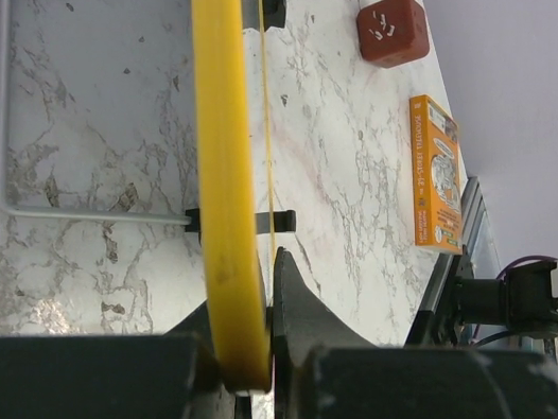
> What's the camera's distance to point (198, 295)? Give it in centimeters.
24.0 cm or so.
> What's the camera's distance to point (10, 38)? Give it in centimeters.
17.1 cm or so.
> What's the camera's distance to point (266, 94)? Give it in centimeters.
30.5 cm or so.
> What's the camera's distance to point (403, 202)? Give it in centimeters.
50.3 cm or so.
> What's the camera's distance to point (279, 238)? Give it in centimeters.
30.5 cm or so.
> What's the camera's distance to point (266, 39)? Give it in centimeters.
31.6 cm or so.
